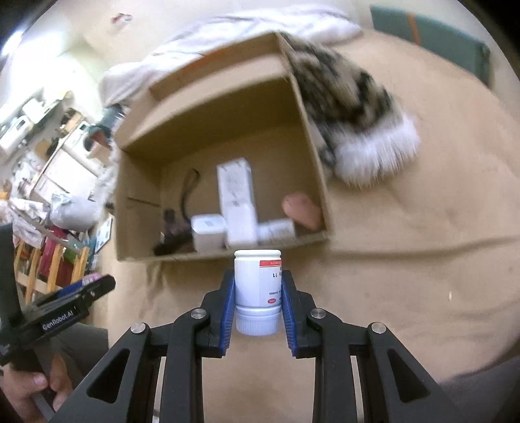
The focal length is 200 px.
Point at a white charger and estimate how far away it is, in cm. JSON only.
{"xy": [208, 233], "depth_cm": 23.8}
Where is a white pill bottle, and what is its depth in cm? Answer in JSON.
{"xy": [257, 286], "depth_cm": 10.0}
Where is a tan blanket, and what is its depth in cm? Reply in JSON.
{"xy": [406, 260], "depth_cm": 18.5}
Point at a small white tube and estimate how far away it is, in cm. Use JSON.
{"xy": [276, 229], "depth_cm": 24.3}
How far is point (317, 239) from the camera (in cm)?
16.1
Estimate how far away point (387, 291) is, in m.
0.18
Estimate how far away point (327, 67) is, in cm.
22.1
